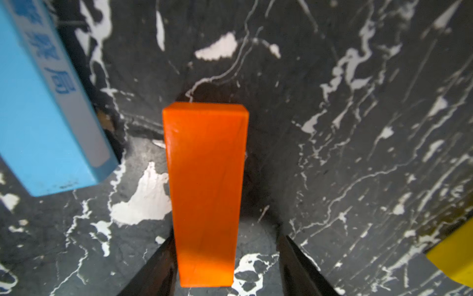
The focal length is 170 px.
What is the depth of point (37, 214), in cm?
8.4
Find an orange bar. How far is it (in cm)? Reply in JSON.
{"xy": [193, 165], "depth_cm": 6.0}
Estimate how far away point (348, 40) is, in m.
0.060
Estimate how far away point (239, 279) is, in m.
0.112
